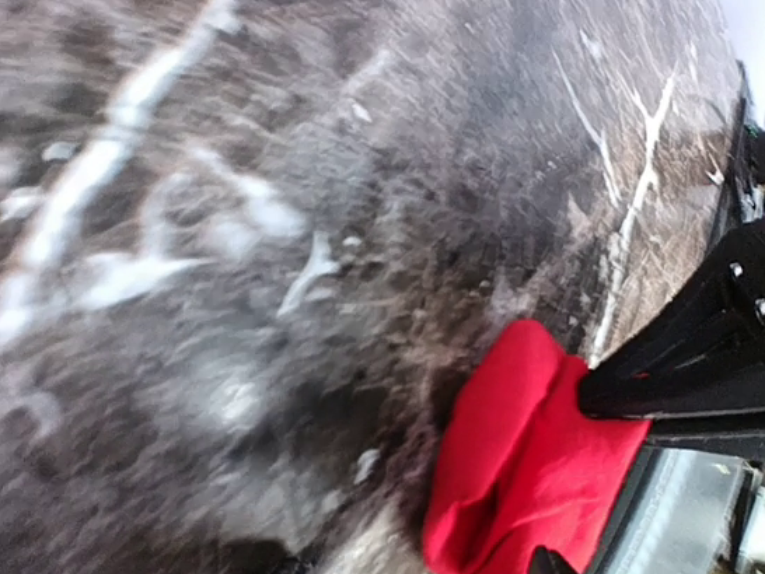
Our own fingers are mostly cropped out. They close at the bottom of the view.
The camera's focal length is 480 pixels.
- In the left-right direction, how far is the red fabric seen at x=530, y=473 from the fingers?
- right by 1.2 in
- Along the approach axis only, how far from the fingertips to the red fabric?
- 1.3 in
